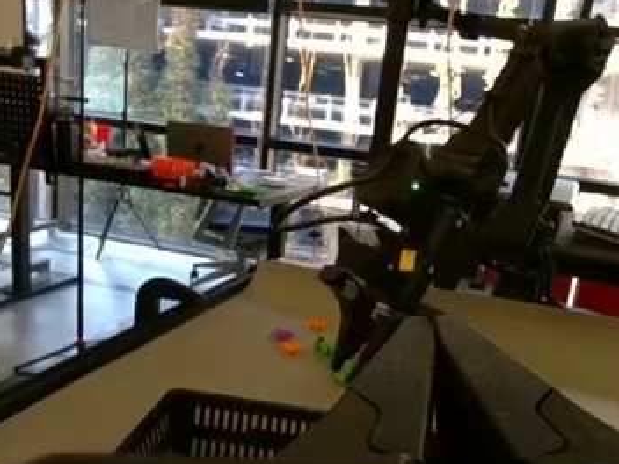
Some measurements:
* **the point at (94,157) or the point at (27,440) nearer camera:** the point at (27,440)
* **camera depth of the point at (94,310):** 266.4 cm
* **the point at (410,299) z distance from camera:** 55.0 cm
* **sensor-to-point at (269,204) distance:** 197.8 cm
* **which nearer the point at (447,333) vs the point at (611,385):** the point at (447,333)
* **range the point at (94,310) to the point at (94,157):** 75.7 cm
